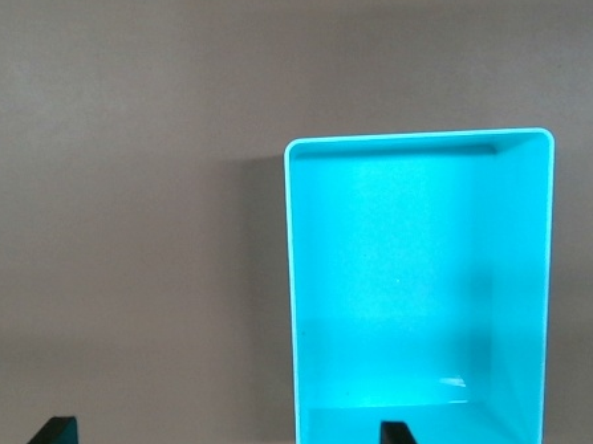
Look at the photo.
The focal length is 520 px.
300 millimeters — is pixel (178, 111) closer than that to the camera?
no
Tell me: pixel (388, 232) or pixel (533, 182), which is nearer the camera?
pixel (533, 182)
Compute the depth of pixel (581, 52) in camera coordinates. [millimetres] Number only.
565
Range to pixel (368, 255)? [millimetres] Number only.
580
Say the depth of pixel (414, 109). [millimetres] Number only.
565
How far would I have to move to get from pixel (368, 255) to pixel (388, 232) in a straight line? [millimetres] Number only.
33
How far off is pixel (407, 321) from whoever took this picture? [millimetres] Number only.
591
